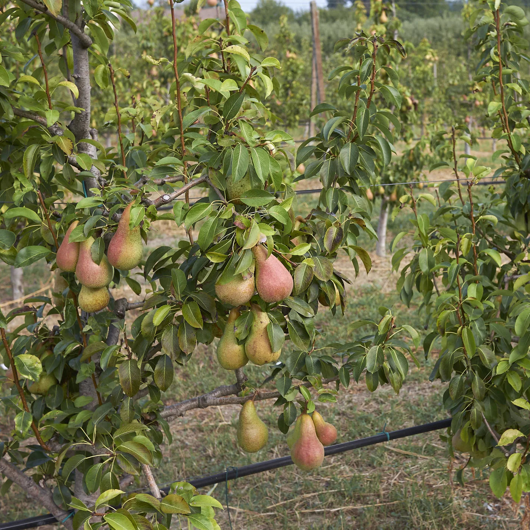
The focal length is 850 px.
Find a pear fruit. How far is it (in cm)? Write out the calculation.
Position in the image: (125, 243)
Opposite edges: (123, 270), (130, 202)
Span in the image = √((130 - 123)² + (270 - 202)²) = 68 px
Real span ≈ 11.0 cm
Depth = focal length × real span / span in the image = 850 × 11.0 / 68 = 137.5 cm
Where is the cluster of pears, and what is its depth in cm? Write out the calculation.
Position in the image: (242, 295)
Opposite edges: (235, 369), (266, 248)
Span in the image = √((266 - 235)² + (369 - 248)²) = 125 px
Real span ≈ 19.7 cm
Depth = focal length × real span / span in the image = 850 × 19.7 / 125 = 134.0 cm
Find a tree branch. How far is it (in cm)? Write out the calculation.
Position in the image: (175, 193)
Opposite edges: (147, 205), (207, 177)
Span in the image = √((207 - 147)² + (205 - 177)²) = 66 px
Real span ≈ 10.9 cm
Depth = focal length × real span / span in the image = 850 × 10.9 / 66 = 140.4 cm
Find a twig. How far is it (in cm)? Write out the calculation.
Position in the image: (119, 119)
Opposite edges: (109, 62), (126, 178)
Span in the image = √((126 - 109)² + (178 - 62)²) = 117 px
Real span ≈ 23.4 cm
Depth = focal length × real span / span in the image = 850 × 23.4 / 117 = 170.0 cm
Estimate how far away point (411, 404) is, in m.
2.893
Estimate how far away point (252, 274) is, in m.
1.335
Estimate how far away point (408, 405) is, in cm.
290.8
